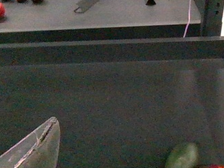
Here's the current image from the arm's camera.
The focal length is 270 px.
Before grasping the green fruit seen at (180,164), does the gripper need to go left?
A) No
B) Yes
A) No
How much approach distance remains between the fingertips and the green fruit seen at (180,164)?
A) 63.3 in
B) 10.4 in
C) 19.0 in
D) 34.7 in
B) 10.4 in
